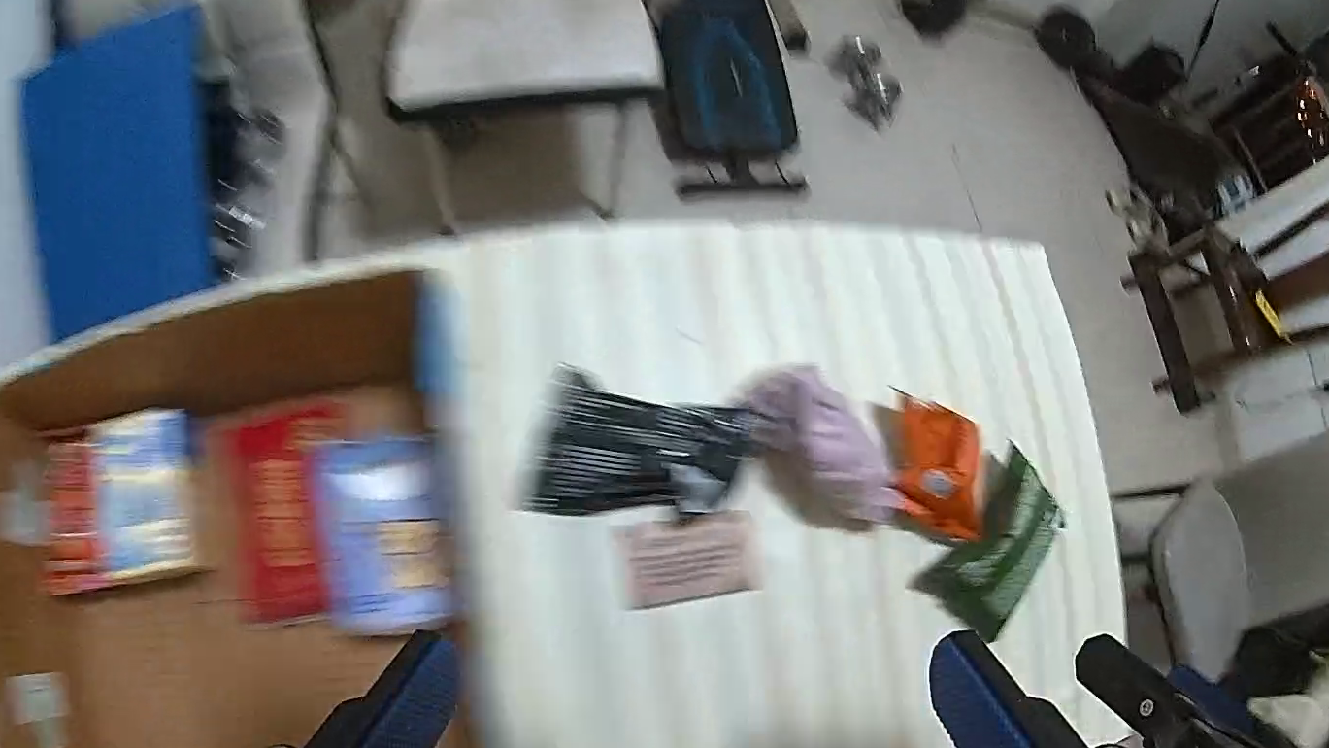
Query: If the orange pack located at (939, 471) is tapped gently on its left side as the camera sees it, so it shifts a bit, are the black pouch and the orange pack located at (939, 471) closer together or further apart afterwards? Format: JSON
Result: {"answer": "further apart"}
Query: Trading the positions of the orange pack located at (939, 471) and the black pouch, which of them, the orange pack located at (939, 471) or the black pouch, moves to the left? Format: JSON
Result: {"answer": "the orange pack"}
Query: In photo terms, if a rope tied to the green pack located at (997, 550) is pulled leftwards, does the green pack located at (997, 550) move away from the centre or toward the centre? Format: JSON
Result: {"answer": "toward the centre"}
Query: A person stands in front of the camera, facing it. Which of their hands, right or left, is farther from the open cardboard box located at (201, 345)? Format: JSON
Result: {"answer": "left"}
